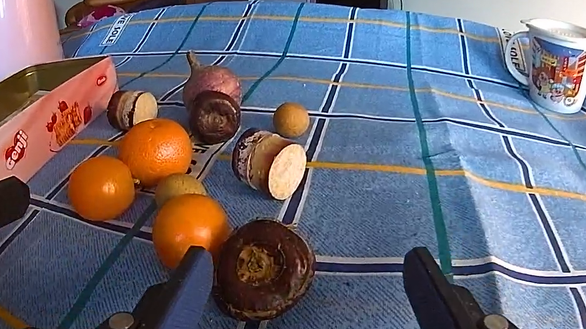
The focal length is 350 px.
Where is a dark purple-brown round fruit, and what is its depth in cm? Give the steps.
Location: (265, 267)
Endpoints: (227, 239), (293, 305)
Size in pixels = √((293 − 227)² + (305 − 239)²) = 93 px
Real size ≈ 3.5 cm
Depth = focal length × real size ÷ size in pixels = 350 × 3.5 ÷ 93 = 13.2 cm
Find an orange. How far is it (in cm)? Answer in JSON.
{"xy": [190, 219], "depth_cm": 13.7}
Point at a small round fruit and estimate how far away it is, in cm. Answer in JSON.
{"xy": [102, 189], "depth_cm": 16.0}
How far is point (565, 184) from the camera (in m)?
0.20
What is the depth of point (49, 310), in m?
0.12
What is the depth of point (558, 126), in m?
0.29
